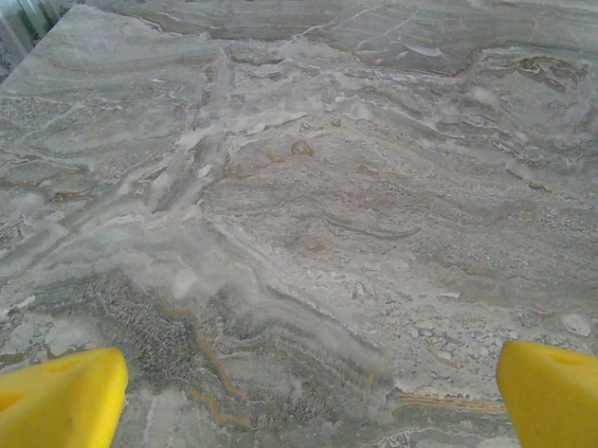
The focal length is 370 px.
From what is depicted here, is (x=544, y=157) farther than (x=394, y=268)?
Yes

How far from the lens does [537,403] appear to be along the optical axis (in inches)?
3.04

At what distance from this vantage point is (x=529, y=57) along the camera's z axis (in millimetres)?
294

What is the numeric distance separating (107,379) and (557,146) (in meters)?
0.27

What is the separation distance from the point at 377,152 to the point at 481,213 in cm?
7.1

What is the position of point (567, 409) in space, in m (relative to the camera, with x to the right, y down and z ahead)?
(0.051, 0.035, 0.069)

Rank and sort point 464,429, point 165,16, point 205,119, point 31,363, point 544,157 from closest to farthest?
point 464,429 → point 31,363 → point 544,157 → point 205,119 → point 165,16

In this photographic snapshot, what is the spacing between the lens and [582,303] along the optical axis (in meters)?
0.17

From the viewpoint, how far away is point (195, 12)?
359mm

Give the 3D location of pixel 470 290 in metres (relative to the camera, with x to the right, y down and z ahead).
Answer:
(0.080, 0.031, 0.171)

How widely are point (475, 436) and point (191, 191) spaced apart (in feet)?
0.58

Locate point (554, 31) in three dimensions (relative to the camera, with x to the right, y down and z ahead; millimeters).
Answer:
(222, -167, 318)

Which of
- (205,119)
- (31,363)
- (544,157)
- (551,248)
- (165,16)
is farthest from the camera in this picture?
(165,16)

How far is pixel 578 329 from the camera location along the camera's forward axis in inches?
6.22

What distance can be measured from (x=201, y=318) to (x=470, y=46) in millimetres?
300

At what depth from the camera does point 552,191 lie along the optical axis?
206 millimetres

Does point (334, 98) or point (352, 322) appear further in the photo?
point (334, 98)

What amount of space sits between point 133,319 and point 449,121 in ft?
0.73

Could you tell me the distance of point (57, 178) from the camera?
0.738ft

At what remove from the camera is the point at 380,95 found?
0.877ft

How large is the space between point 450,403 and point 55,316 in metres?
0.17

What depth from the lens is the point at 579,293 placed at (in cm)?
16.8

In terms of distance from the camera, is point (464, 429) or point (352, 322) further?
point (352, 322)
